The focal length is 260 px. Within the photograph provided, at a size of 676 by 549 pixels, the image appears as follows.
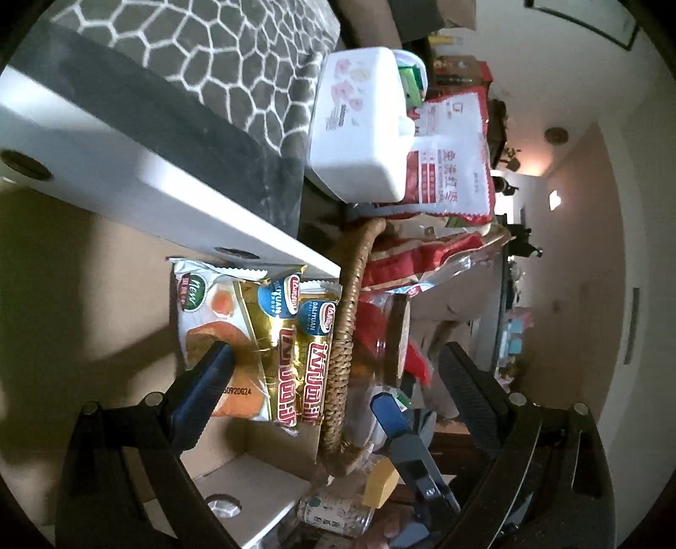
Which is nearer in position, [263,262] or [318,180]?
[263,262]

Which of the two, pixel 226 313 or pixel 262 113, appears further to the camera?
pixel 262 113

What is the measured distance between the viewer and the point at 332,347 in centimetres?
17.8

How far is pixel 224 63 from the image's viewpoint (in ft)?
0.414

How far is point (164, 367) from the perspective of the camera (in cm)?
11.6

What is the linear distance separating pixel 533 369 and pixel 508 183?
8.093 feet

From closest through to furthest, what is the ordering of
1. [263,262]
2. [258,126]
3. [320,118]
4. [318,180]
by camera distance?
1. [263,262]
2. [258,126]
3. [320,118]
4. [318,180]

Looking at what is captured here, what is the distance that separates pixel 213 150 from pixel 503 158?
3.016m

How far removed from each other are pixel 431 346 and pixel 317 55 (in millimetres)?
1538

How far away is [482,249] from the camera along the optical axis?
26.1 centimetres

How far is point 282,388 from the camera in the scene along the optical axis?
0.118 m

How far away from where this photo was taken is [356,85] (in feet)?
0.677

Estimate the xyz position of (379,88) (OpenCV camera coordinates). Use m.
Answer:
(0.041, -0.175, 0.201)

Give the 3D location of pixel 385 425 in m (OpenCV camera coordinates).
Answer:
(0.038, 0.116, 0.170)

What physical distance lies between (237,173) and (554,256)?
366.3cm

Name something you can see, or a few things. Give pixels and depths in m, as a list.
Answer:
- white cake pack (216,321): 0.111 m

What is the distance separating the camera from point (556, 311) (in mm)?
2407

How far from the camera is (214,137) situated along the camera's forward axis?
5.45 inches
